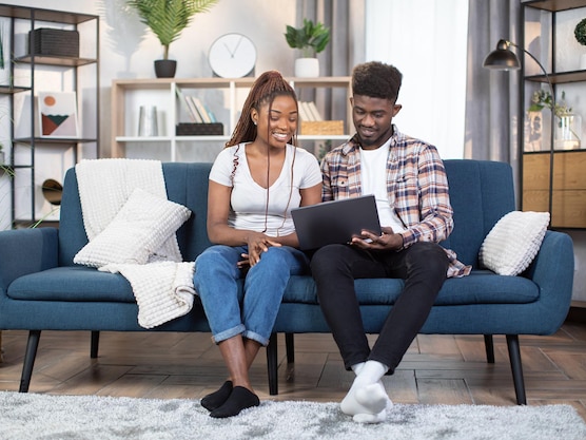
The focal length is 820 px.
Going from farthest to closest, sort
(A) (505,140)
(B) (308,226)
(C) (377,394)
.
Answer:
(A) (505,140) → (B) (308,226) → (C) (377,394)

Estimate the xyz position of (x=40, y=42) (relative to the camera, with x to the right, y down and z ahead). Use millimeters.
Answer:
(-1531, -1074, 4952)

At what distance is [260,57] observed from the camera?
5.26 meters

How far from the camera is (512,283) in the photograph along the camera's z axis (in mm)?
2494

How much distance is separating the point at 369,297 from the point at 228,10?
330 centimetres

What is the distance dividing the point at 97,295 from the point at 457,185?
1362 millimetres

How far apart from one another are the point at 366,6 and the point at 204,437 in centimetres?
358

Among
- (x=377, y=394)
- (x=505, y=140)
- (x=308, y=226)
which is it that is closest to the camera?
(x=377, y=394)

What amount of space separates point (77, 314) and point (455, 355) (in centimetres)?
156

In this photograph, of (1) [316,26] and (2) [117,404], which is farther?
(1) [316,26]

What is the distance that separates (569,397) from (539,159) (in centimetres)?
182

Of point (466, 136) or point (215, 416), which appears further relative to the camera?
point (466, 136)

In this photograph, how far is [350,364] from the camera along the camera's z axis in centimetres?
223

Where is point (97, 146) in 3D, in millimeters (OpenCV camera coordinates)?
(-1252, -472, 5234)

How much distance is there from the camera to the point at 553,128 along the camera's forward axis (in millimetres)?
4230

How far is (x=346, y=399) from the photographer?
2200mm

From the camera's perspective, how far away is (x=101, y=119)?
17.5 feet

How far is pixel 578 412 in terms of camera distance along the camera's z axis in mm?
2393

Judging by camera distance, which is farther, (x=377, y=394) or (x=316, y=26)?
(x=316, y=26)

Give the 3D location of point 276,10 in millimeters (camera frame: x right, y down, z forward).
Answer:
(-105, -1353, 5292)

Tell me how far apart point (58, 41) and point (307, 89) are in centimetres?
155

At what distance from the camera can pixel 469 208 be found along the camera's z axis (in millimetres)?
3021

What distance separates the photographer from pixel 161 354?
11.0 ft
